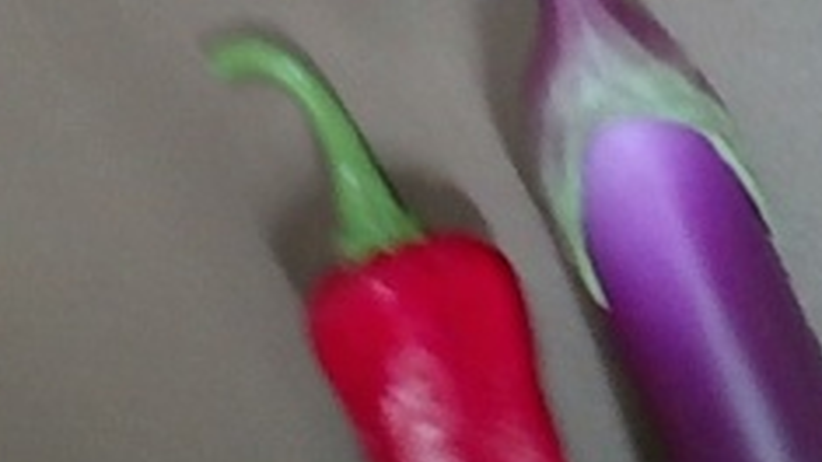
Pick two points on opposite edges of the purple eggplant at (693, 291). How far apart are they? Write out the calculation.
Physical size ≈ 3.3 cm
Endpoints: (610, 326), (778, 257)
Size in the image = sqrt((778 - 610)^2 + (326 - 257)^2) = 182 px
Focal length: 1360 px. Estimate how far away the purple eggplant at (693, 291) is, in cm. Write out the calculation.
Distance from the camera = focal length * physical size / size in the image = 1360 * 3.3 / 182 = 24.7 cm
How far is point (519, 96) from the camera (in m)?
0.268
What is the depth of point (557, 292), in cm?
27.8
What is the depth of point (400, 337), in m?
0.251
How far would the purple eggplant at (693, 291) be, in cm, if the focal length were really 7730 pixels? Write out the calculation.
Distance from the camera = focal length * physical size / size in the image = 7730 * 3.3 / 182 = 140.2 cm
